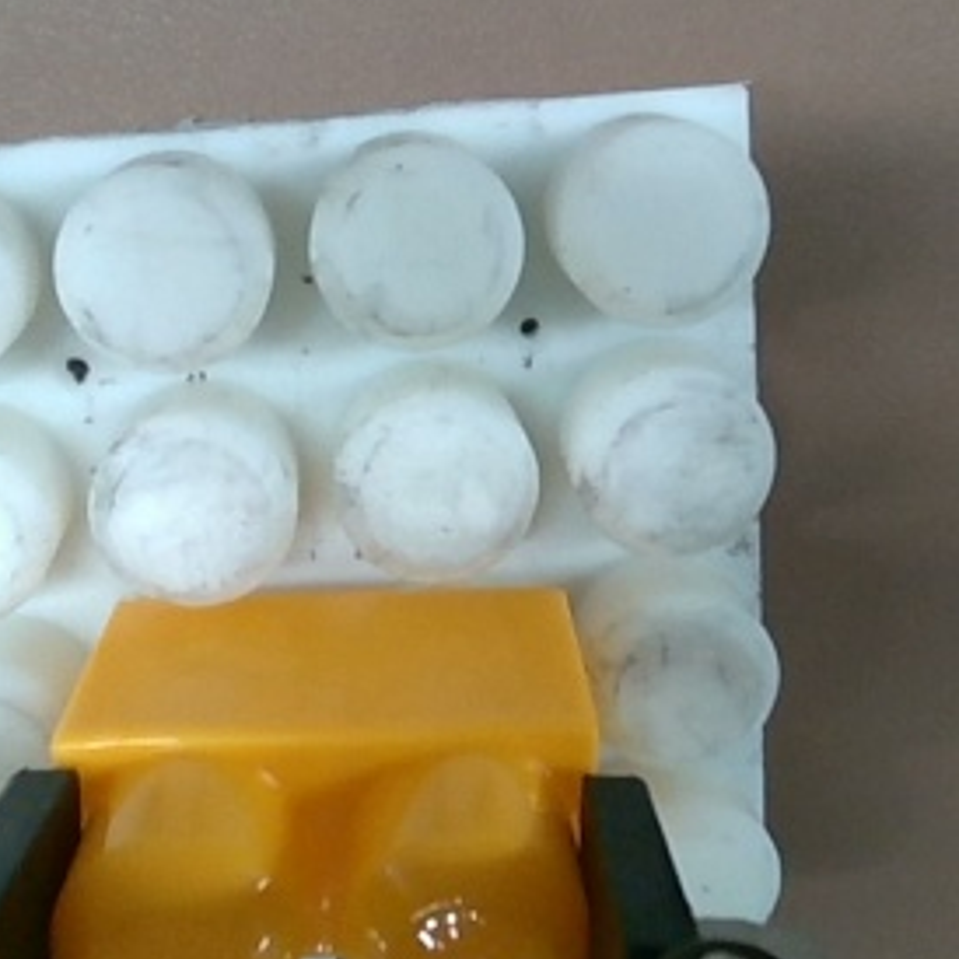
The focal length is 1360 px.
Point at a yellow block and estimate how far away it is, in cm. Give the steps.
Position in the image: (344, 771)
Opposite edges: (86, 825), (576, 816)
Apparent size = sqrt((576 - 86)**2 + (825 - 816)**2) = 490 px
Actual size ~ 5.3 cm
Distance = focal length * actual size / apparent size = 1360 * 5.3 / 490 = 14.7 cm
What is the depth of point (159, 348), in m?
0.173
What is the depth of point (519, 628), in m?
0.175
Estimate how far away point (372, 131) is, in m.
0.186
